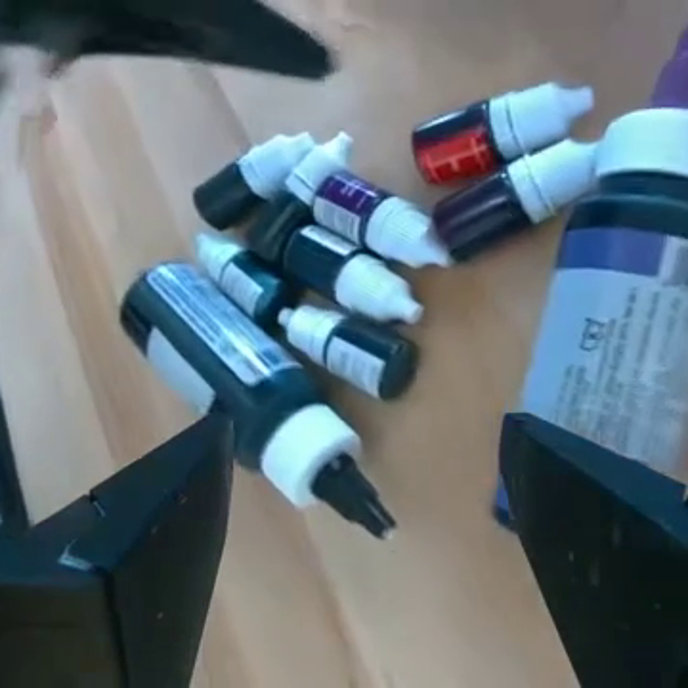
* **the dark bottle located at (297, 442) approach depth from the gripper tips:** 5.8 cm
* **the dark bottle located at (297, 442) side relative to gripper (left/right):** left
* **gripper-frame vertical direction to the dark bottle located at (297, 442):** down
